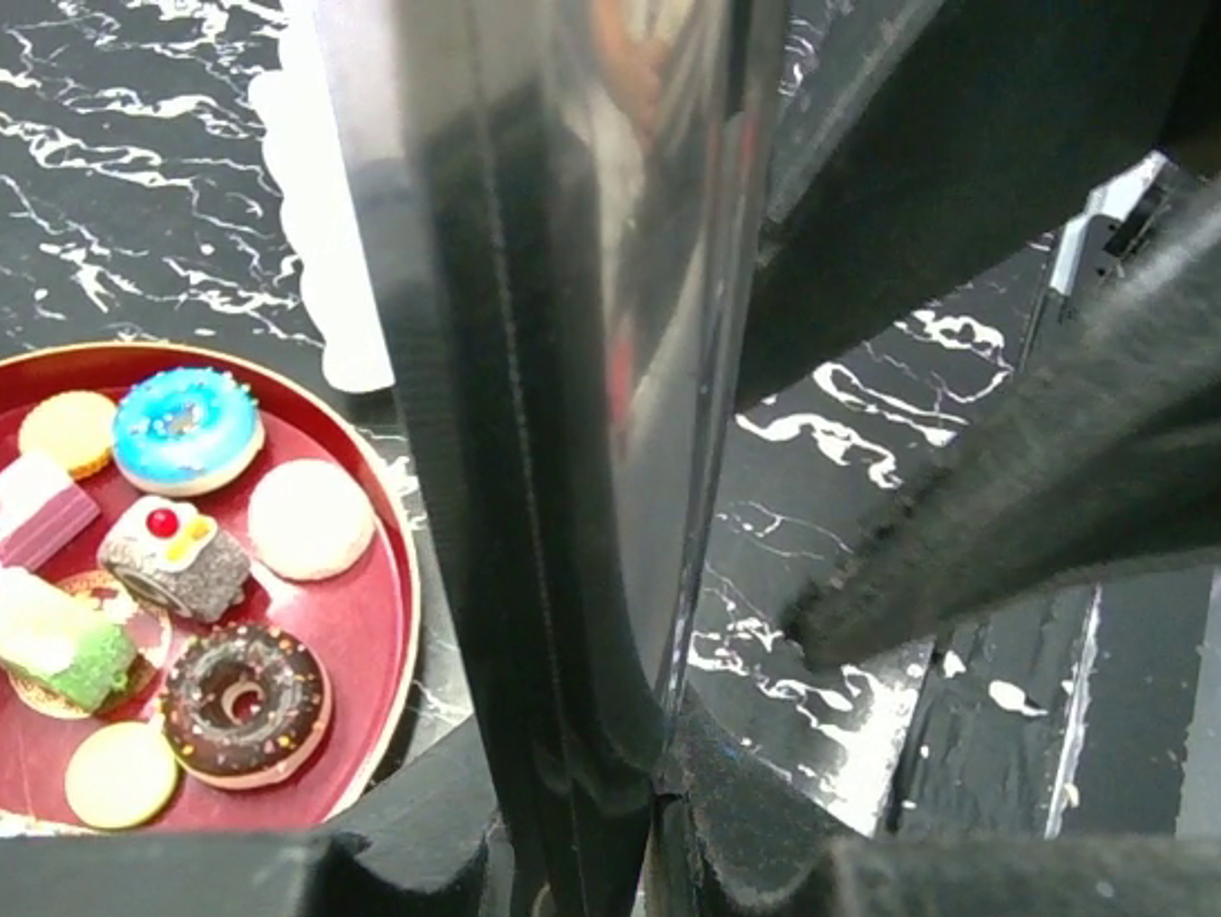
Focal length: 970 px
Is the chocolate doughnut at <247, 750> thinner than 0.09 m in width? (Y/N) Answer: Y.
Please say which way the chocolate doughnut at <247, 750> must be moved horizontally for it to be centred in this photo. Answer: Right.
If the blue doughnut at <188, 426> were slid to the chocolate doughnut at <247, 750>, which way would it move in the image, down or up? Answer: Down.
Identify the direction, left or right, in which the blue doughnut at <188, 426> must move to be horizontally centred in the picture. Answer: Right.
